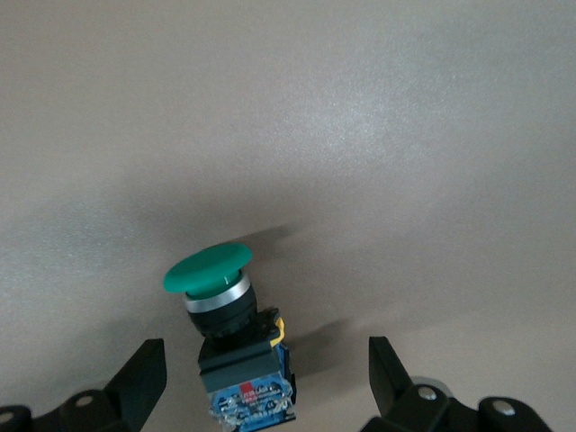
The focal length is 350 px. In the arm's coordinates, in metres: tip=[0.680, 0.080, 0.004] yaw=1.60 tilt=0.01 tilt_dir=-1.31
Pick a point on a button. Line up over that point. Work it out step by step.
Button: at (229, 337)
Spot straight below the gripper: (267, 344)
Offset right in the picture ≈ -0.015 m
Offset up in the picture ≈ 0.010 m
Picture right, in the arm's axes = (cos(yaw), sin(yaw)) = (cos(1.60), sin(1.60)) = (-0.029, 1.000)
Picture up, in the arm's axes = (-sin(yaw), cos(yaw)) = (-1.000, -0.029)
Move = offset right · picture right + offset up · picture up = -0.015 · (-0.029, 1.000) + 0.010 · (-1.000, -0.029) = (-0.010, -0.015) m
Target = tip + move = (0.680, 0.080) + (-0.010, -0.015) = (0.670, 0.065) m
Length of the move = √((-0.010)² + (-0.015)²) = 0.018 m
Lined up already (within 0.02 m)? 0.018 < 0.02, so yes
